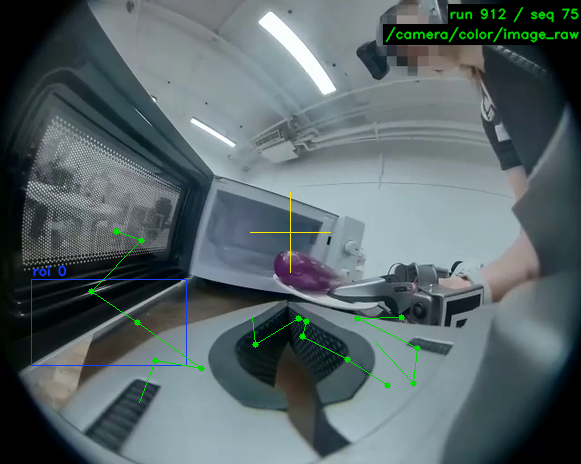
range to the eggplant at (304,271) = 167 millimeters
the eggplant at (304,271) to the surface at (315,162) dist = 3100 millimeters
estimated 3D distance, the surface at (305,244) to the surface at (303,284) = 262 millimeters
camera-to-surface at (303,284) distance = 168 millimeters
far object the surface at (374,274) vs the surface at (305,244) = The surface at (374,274)
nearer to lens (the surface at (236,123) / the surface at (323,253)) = The surface at (323,253)
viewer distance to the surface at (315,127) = 2327 millimeters
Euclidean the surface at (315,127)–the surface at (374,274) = 2838 millimeters
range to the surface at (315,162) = 2791 millimeters
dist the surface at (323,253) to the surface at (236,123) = 3960 millimeters
